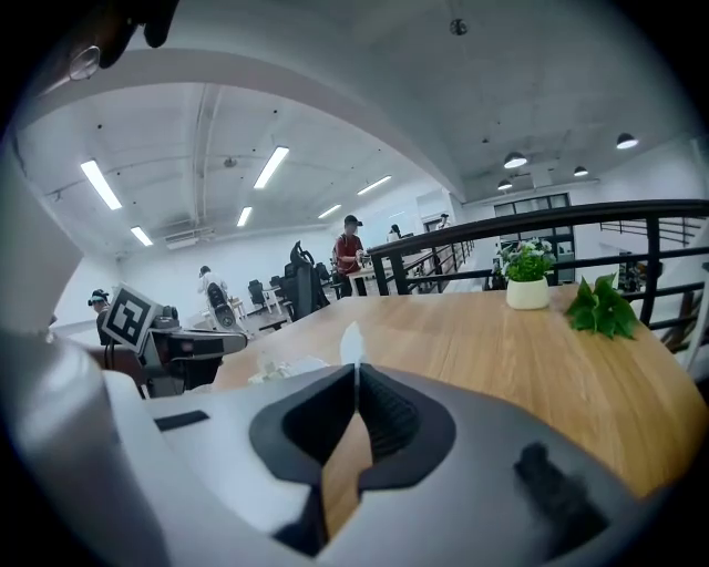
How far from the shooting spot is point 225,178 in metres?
2.928

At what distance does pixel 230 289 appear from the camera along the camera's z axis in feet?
15.171

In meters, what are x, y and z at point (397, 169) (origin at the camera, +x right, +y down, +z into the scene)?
(1.237, -3.523, 4.597)

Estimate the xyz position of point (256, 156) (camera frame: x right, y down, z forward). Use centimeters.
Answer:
(-215.7, -268.8, 275.5)

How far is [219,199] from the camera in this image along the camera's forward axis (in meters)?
3.530

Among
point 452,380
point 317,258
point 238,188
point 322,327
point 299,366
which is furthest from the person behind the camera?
point 317,258

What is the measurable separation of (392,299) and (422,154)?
2.382 metres

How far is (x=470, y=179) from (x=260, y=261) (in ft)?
24.826

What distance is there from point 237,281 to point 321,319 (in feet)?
18.157

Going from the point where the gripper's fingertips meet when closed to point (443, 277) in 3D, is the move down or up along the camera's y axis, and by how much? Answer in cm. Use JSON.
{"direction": "up", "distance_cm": 8.1}

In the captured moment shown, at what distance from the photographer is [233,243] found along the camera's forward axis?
4.761 metres

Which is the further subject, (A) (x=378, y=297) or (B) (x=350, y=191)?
(B) (x=350, y=191)

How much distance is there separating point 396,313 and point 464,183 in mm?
6177

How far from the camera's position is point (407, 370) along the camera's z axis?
0.305m

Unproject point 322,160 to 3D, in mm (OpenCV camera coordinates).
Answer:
(-892, -3159, 3711)

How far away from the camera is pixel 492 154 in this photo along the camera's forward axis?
3.135 meters

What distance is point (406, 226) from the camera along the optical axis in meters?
5.228

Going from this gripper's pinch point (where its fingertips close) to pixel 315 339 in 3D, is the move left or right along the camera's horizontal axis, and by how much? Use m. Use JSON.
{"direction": "left", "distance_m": 0.141}

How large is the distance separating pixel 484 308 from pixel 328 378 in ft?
1.740

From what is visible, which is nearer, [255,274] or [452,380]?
[452,380]

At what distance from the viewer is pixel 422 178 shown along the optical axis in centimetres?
448.9

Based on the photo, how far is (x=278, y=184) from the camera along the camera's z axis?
13.438 ft

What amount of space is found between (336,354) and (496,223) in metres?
0.795

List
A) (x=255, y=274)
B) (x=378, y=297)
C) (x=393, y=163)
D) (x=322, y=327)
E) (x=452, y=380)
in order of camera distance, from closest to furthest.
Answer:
(x=452, y=380)
(x=322, y=327)
(x=378, y=297)
(x=393, y=163)
(x=255, y=274)

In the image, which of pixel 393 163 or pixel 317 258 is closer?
pixel 393 163

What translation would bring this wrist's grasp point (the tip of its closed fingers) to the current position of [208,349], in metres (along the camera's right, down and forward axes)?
(-0.180, 0.031, 0.055)

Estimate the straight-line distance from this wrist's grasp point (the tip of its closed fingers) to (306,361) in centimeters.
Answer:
27.2
